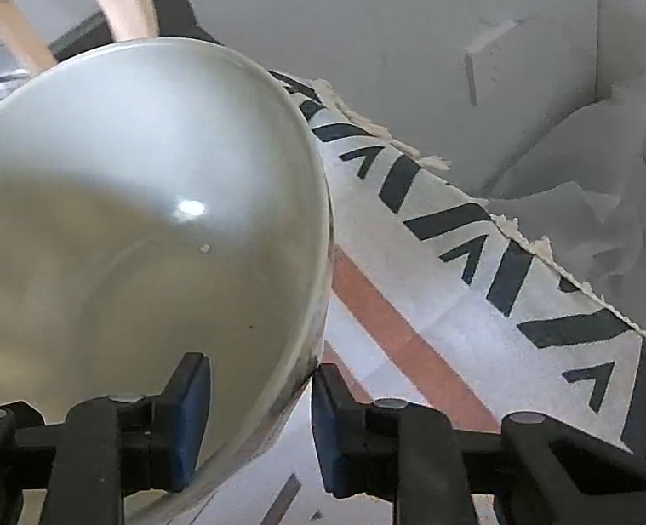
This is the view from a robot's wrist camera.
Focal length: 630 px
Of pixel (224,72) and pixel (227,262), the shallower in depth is pixel (224,72).
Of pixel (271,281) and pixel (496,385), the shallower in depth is pixel (271,281).
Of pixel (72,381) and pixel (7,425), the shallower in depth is pixel (7,425).
